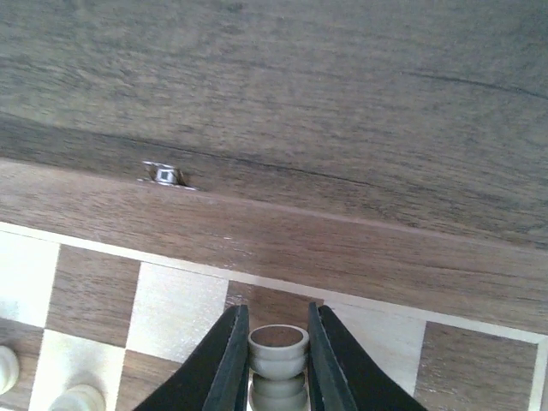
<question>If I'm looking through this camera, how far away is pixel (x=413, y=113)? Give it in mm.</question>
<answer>126 millimetres</answer>
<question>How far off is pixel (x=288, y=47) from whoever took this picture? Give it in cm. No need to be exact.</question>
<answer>13 centimetres</answer>
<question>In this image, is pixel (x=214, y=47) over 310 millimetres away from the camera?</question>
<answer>no</answer>
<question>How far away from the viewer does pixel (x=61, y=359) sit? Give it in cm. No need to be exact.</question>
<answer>11 centimetres</answer>
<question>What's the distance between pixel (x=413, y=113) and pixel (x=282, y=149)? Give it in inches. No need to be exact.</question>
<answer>2 inches</answer>
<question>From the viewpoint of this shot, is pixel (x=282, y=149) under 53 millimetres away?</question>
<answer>no</answer>
